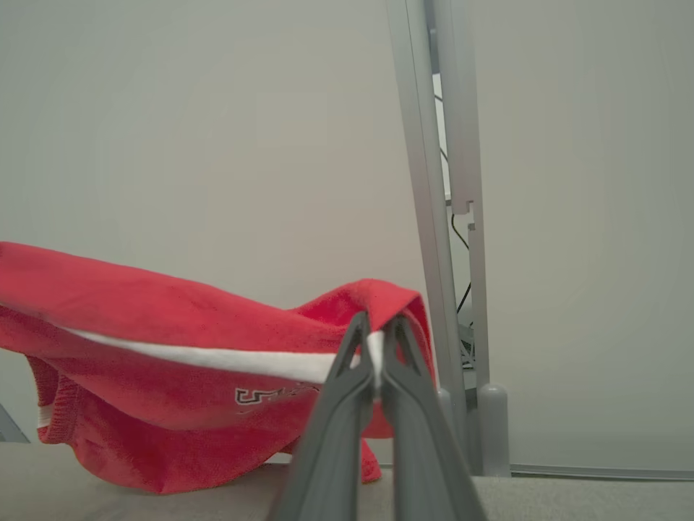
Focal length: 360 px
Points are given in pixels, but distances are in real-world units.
spatial distance pixel (x=90, y=66) to pixel (x=53, y=30):
6 centimeters
straight-line distance pixel (x=183, y=31) to pixel (x=136, y=65):
8 centimeters
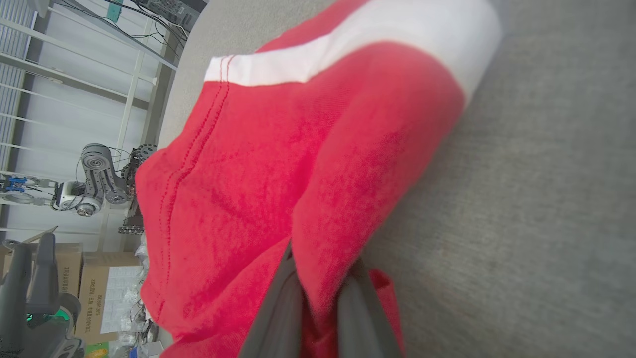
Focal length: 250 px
spatial distance pixel (x=85, y=84) to pixel (x=65, y=72):
12 centimeters
straight-line distance pixel (x=120, y=245) to pixel (x=124, y=242):
3 centimeters
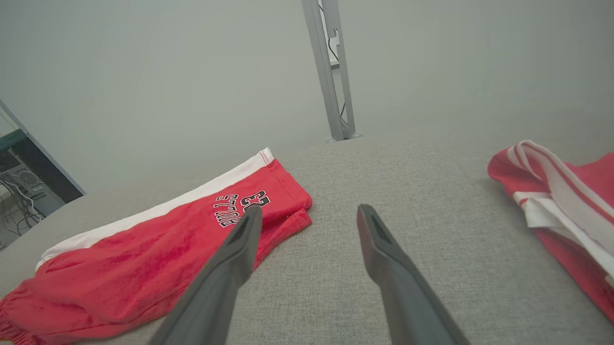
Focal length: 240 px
spatial distance pixel (x=330, y=136) to pixel (x=472, y=270):
56 centimeters
straight-line distance pixel (x=187, y=278) to pixel (x=341, y=128):
57 centimeters
